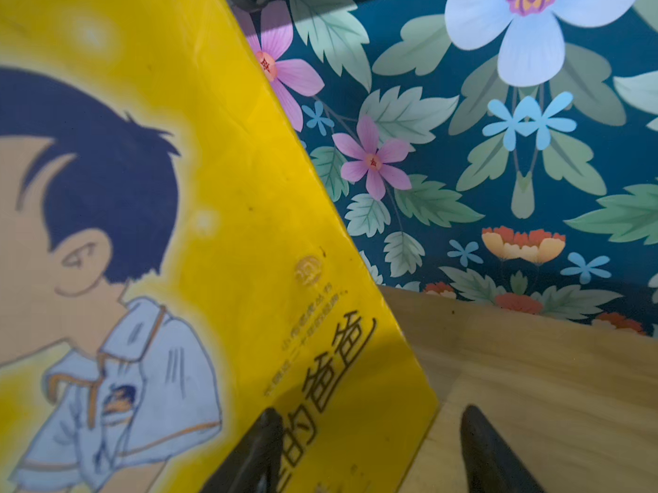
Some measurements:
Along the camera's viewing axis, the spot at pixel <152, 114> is 8 cm out.
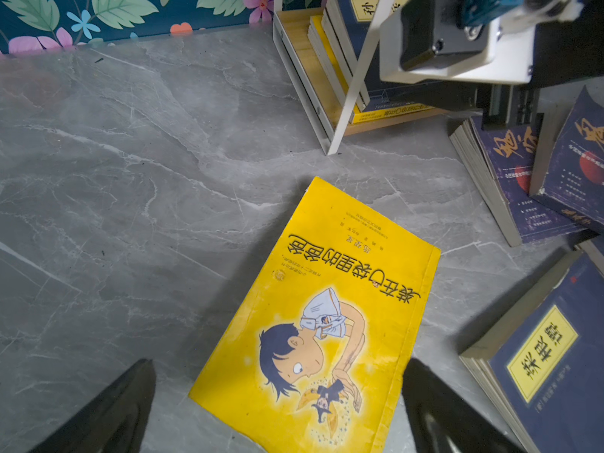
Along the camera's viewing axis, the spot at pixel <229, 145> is 29 cm out.
